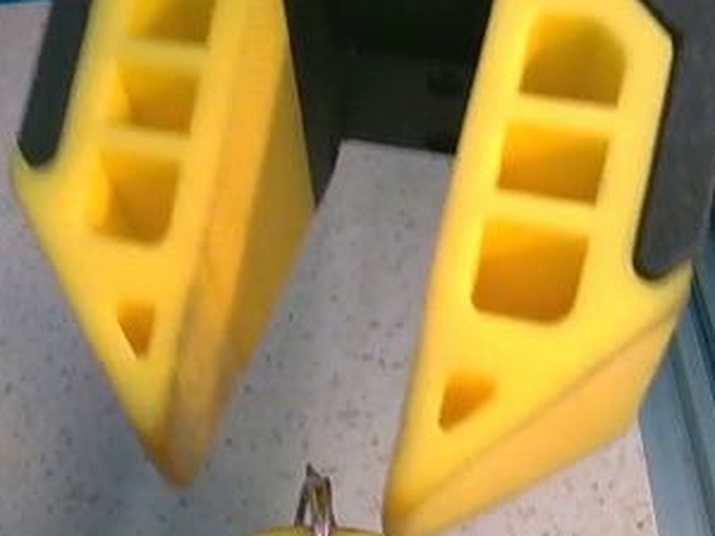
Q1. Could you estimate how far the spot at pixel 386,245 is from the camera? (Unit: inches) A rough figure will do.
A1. Roughly 16 in.

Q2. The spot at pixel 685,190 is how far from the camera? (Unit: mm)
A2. Roughly 95 mm.

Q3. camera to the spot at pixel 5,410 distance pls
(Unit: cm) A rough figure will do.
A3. Roughly 37 cm.

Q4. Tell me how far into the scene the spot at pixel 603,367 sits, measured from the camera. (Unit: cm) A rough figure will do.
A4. Roughly 9 cm.

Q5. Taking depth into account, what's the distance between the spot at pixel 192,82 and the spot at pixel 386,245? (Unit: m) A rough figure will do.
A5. Roughly 0.31 m.

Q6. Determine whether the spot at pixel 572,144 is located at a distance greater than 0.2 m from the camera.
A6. Nope.

